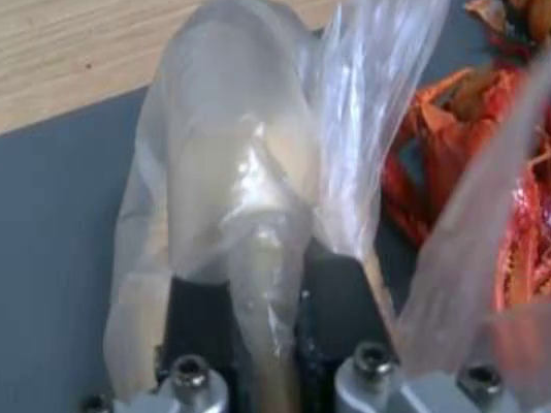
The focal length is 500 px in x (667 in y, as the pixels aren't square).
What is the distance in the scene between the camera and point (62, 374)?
0.433 feet

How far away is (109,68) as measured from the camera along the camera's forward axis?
0.210 m

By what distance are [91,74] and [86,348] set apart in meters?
0.104

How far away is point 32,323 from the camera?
140 mm

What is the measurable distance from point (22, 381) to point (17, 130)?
8.5 cm

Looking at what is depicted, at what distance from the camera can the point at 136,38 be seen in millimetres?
222

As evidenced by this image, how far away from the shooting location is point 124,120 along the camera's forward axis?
189mm

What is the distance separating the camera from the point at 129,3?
0.239 metres

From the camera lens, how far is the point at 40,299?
14.4 centimetres

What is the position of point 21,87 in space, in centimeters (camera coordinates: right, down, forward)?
(-10.7, -3.8, 20.2)

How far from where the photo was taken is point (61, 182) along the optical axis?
17.0 cm

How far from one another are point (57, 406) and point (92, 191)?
61 mm

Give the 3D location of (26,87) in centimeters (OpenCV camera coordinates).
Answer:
(-10.4, -3.8, 20.2)

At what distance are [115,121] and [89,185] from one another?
2.7cm

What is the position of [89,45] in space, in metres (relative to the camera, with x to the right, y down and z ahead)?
(-0.083, -0.054, 0.219)

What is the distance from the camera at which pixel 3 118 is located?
0.190 m
